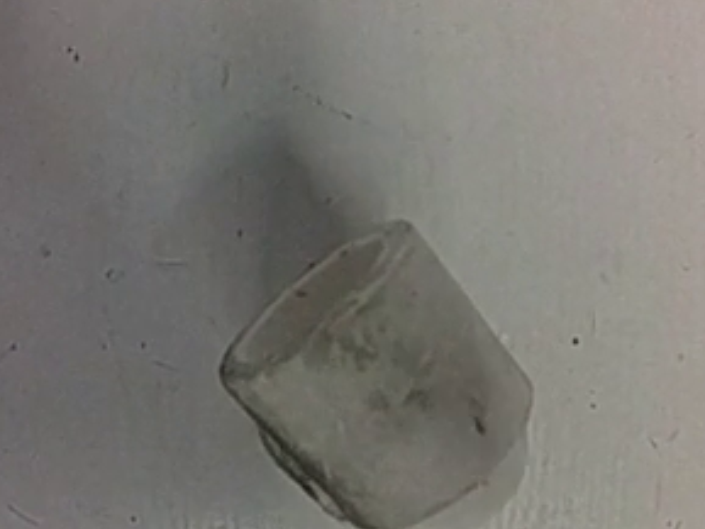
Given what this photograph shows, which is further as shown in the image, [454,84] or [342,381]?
[454,84]

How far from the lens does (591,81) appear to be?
17.6 centimetres

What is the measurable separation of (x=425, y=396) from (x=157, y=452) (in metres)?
0.07

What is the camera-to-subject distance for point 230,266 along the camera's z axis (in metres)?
0.15

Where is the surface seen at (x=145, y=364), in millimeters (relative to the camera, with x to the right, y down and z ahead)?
(-38, 18, 147)

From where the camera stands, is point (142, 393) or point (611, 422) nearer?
point (142, 393)

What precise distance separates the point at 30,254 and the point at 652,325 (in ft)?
0.44

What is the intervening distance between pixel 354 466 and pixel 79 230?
70 millimetres

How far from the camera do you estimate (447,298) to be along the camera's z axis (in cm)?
10.8

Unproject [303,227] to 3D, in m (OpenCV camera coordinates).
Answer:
(-0.009, -0.007, 0.156)

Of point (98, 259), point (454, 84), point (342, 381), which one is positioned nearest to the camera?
point (342, 381)

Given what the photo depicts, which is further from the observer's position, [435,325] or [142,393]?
[142,393]

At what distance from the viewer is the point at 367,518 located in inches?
4.28

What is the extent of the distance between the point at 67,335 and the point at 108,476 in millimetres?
27

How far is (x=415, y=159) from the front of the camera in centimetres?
16.3

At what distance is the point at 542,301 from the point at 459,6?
64 mm

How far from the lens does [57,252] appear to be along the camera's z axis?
141 millimetres

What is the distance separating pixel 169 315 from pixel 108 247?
0.055ft

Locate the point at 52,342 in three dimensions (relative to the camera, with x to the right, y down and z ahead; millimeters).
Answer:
(-54, 14, 141)

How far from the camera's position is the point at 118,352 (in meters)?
0.14

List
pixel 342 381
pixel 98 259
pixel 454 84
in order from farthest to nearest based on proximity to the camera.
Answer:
pixel 454 84 → pixel 98 259 → pixel 342 381

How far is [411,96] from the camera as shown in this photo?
162 millimetres

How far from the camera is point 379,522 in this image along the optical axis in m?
0.11
